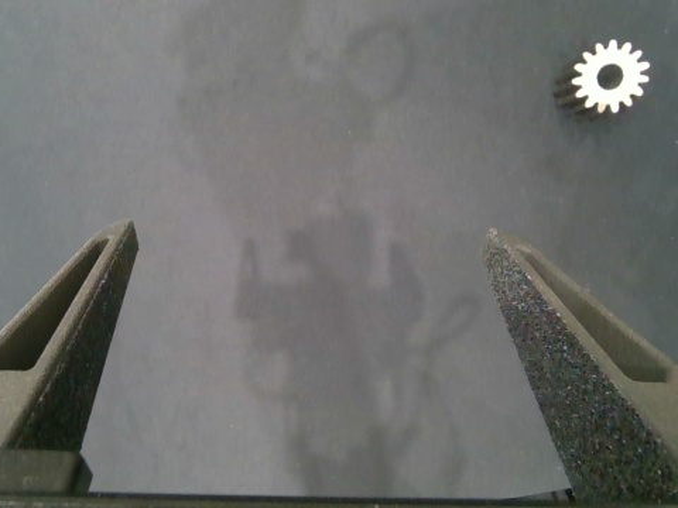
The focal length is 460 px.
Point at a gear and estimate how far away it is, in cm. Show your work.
Position in the image: (602, 82)
Opposite edges: (582, 61), (630, 106)
Apparent size = √((630 − 582)² + (106 − 61)²) = 66 px
Real size ≈ 4.0 cm
Distance = focal length × real size / apparent size = 460 × 4.0 / 66 = 27.9 cm
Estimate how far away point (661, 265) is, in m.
0.30
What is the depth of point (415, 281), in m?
0.33
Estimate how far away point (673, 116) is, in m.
0.29
